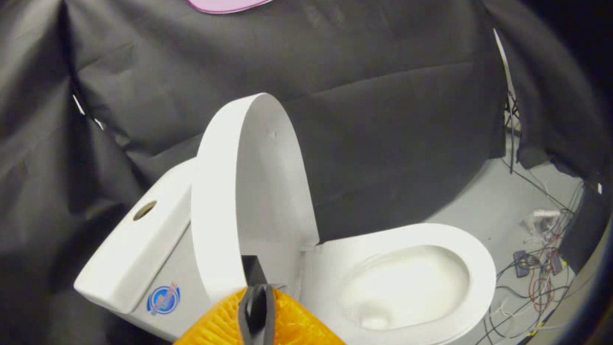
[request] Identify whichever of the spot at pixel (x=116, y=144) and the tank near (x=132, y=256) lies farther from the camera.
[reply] spot at pixel (x=116, y=144)
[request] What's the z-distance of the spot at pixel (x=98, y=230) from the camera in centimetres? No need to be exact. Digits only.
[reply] 32
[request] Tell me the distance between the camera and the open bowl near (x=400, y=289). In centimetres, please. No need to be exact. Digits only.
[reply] 50
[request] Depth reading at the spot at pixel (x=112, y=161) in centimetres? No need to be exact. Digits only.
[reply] 45
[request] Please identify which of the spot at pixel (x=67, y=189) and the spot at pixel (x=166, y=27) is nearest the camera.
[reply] spot at pixel (x=67, y=189)
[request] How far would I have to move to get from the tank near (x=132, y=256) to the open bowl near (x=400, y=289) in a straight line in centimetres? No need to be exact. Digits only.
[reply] 56
